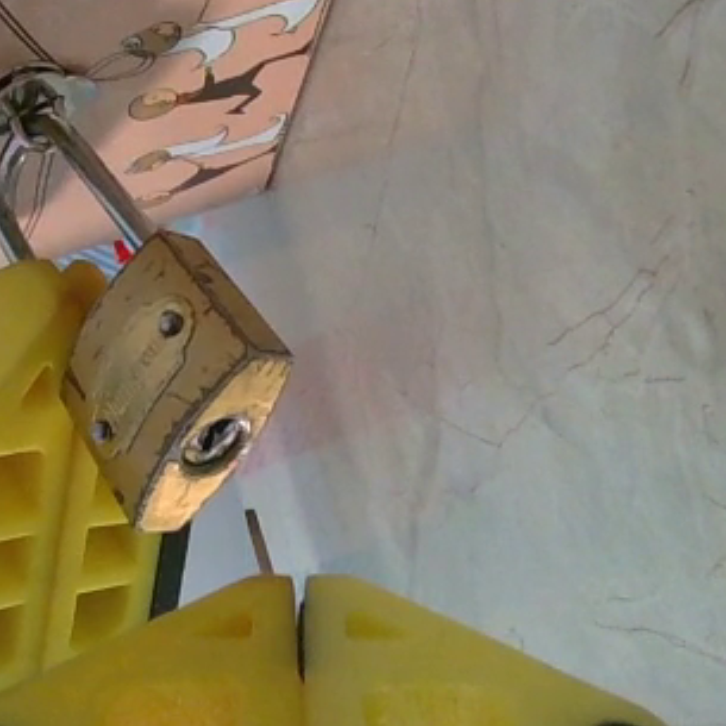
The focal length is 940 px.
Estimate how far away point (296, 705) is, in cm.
6.6
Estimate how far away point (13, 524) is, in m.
0.130
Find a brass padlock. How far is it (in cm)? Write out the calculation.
Pixel: (177, 377)
Edge pixels: (91, 313), (241, 453)
Size in the image = √((241 − 91)² + (453 − 313)²) = 205 px
Physical size ≈ 2.7 cm
Distance from the camera = focal length × physical size / size in the image = 940 × 2.7 / 205 = 12.4 cm
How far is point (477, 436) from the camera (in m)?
0.171
